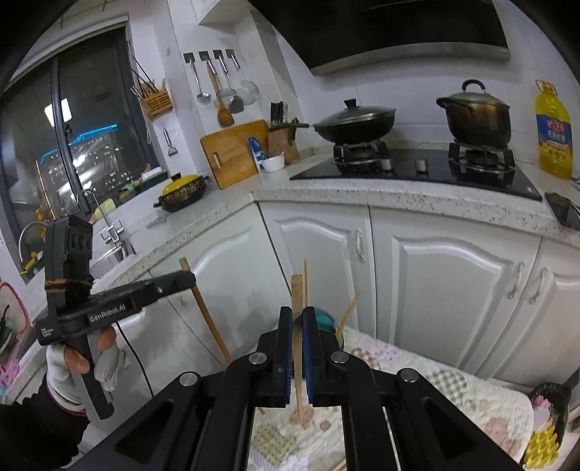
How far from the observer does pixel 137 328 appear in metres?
0.57

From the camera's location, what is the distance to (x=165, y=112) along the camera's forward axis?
2.874 ft

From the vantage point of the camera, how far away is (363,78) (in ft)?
2.39

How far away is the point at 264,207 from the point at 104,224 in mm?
809

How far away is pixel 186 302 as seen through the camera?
694 mm

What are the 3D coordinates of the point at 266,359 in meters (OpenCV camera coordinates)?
(-0.010, 0.040, 0.080)

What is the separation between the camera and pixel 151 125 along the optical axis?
864mm

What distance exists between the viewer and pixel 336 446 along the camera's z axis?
10.53 inches

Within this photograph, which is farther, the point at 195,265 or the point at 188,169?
the point at 188,169

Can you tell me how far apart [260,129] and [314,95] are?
0.34m

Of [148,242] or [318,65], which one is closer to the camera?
[148,242]

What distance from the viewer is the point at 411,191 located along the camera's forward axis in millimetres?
408

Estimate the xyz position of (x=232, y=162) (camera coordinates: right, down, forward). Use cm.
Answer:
(-29.0, -45.6, 98.0)

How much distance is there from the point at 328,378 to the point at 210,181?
1171mm

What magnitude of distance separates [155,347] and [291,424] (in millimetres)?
559

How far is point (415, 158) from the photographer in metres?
0.61

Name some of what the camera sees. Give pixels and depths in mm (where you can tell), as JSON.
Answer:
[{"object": "pale square wooden chopstick", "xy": [297, 348]}, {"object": "quilted patchwork cloth", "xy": [428, 366], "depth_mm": 335}]

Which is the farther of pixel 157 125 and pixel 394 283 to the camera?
pixel 157 125
